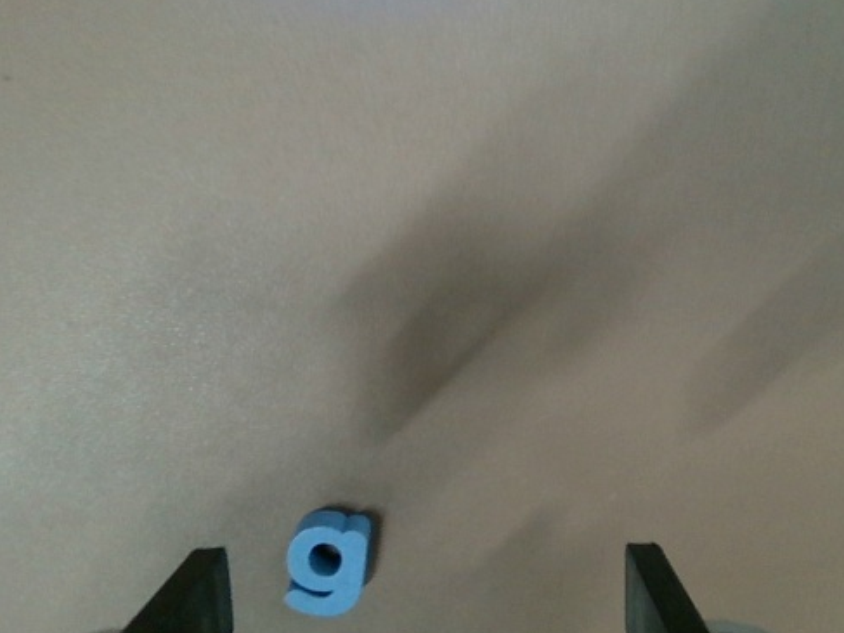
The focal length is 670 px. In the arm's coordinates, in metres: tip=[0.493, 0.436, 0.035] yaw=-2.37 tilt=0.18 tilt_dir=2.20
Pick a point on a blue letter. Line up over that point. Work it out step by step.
Blue letter: pixel (328, 550)
Going straight down, the gripper lands at: (439, 472)
Gap right in the picture ~ -0.036 m
Gap up in the picture ~ -0.028 m
Picture right, in the arm's axes = (cos(yaw), sin(yaw)) = (cos(-2.37), sin(-2.37)) = (-0.717, -0.697)
Picture up, in the arm's axes = (-sin(yaw), cos(yaw)) = (0.697, -0.717)
Move = gap right * picture right + gap up * picture up = -0.036 * (-0.717, -0.697) + (-0.028) * (0.697, -0.717) = (0.006, 0.045) m
Target = tip + move = (0.493, 0.436) + (0.006, 0.045) = (0.499, 0.481) m
Distance to move = sqrt(0.006**2 + 0.045**2) = 0.045 m
Lined up before moving (within 0.02 m)? 0.045 >= 0.02, so no
